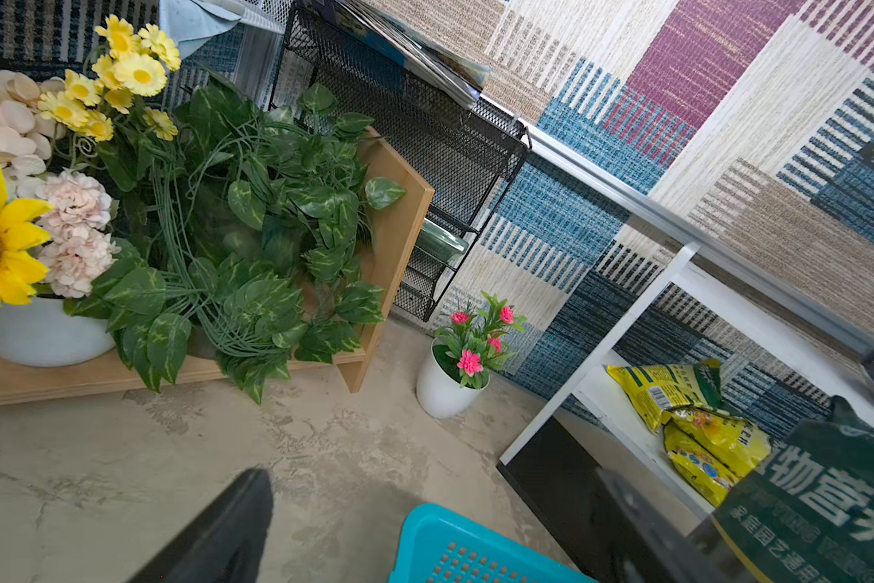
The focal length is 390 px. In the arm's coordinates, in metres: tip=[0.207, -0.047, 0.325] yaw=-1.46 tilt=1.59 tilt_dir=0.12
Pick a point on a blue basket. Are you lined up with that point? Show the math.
Blue basket: at (465, 576)
Where the gripper would land if lowered vertically: below the picture
Gap right in the picture ≈ 0.160 m
Gap up in the picture ≈ 0.131 m
Picture right, in the arm's axes = (cos(yaw), sin(yaw)) = (cos(-1.46), sin(-1.46)) = (0.111, -0.994)
Picture up, in the arm's axes = (-sin(yaw), cos(yaw)) = (0.994, 0.111)
Move = gap right × picture right + gap up × picture up = 0.160 × (0.111, -0.994) + 0.131 × (0.994, 0.111) = (0.148, -0.144) m
New position = tip + move = (0.207, -0.047) + (0.148, -0.144) = (0.355, -0.191) m
Length of the move = √(0.148² + (-0.144)²) = 0.206 m
Lined up (within 0.02 m)? 0.206 ≥ 0.02, so no
